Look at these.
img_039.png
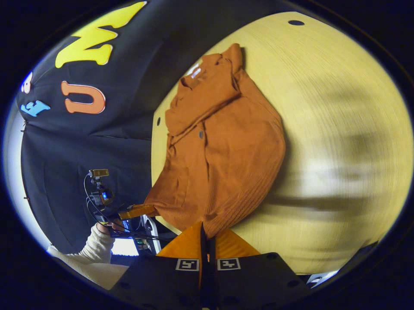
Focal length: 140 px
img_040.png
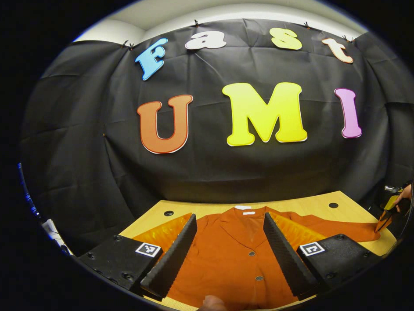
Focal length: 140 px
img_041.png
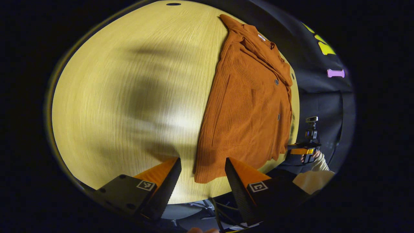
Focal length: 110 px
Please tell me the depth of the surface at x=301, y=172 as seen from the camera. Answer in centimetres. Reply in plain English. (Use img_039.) In camera coordinates, the surface at x=301, y=172 has a depth of 16.7 centimeters.
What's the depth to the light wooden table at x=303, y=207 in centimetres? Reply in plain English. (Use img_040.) The light wooden table at x=303, y=207 has a depth from the camera of 46.5 centimeters.
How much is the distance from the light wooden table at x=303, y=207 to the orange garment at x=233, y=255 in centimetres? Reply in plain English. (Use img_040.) The light wooden table at x=303, y=207 and the orange garment at x=233, y=255 sit about 40.0 centimeters from each other.
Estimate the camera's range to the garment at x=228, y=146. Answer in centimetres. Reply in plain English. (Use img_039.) Looking through the camera, the garment at x=228, y=146 is about 28.0 centimeters away.
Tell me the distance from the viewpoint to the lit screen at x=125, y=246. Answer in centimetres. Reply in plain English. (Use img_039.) Seen from the camera, the lit screen at x=125, y=246 lies at a depth of 86.3 centimeters.
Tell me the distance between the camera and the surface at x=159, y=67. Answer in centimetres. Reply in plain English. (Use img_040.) The camera sees the surface at x=159, y=67 at a depth of 57.2 centimeters.
